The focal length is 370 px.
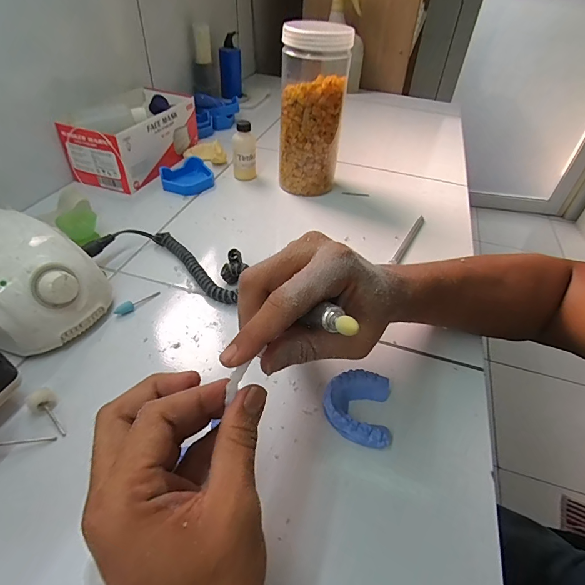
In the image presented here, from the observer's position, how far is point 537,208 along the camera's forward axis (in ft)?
7.526

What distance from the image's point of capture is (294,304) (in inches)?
8.58

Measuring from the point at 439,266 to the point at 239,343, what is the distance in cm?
21.5

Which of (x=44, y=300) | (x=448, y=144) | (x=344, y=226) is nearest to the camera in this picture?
(x=44, y=300)

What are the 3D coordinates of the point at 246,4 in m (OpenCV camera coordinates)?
(-0.119, -0.744, 0.956)

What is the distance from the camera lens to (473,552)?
0.240 meters

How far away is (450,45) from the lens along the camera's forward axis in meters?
1.877

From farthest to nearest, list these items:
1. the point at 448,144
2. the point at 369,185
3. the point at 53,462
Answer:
1. the point at 448,144
2. the point at 369,185
3. the point at 53,462

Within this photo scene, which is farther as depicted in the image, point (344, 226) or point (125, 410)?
point (344, 226)

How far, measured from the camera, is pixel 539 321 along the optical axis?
0.377 meters

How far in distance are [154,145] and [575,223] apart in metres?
2.558

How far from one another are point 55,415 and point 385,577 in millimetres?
265

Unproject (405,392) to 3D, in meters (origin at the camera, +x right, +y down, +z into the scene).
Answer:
(0.101, 0.089, 0.330)

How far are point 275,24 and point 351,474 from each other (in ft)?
3.817

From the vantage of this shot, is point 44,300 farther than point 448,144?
No

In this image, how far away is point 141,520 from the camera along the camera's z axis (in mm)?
163

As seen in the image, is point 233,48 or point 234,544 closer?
point 234,544

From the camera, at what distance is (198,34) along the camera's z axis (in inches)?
29.25

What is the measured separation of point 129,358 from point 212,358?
75mm

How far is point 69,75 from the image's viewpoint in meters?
0.578

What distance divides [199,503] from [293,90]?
479 millimetres

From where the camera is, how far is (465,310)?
1.122 ft

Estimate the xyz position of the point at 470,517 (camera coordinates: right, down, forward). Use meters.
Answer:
(0.123, 0.155, 0.256)
